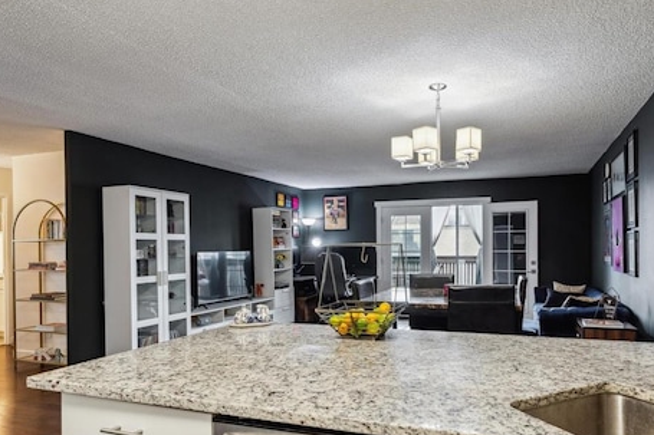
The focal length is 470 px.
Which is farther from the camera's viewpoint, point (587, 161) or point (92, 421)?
point (587, 161)

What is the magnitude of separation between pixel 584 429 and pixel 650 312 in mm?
2880

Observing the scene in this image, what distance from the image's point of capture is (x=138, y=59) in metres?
2.97

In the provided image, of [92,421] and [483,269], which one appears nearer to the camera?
[92,421]

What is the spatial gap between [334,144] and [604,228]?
3.52 meters

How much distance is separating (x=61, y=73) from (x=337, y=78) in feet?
5.80

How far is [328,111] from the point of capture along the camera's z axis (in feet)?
12.9

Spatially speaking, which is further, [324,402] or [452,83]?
[452,83]

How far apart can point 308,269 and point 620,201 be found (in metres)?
5.43

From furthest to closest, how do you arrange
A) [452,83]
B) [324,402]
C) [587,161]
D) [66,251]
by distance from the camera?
1. [587,161]
2. [66,251]
3. [452,83]
4. [324,402]

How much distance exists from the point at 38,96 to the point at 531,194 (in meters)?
6.62

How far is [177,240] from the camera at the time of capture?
5.38 meters

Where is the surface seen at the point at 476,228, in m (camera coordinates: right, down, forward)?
(2.58, 0.20, 7.78)

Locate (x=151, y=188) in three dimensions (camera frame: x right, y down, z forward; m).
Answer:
(-1.92, -0.30, 5.43)

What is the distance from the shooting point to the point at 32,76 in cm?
332

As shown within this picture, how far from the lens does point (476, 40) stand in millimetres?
2562

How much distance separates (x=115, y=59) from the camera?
2981 millimetres

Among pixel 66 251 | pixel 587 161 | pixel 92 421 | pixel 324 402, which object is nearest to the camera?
pixel 324 402

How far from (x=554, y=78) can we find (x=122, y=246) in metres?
4.09

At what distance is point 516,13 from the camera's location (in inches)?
89.1

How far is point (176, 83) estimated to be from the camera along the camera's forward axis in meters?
3.39

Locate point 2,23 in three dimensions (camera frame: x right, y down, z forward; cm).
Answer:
(-160, -95, 257)

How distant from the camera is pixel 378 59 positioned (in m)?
2.84
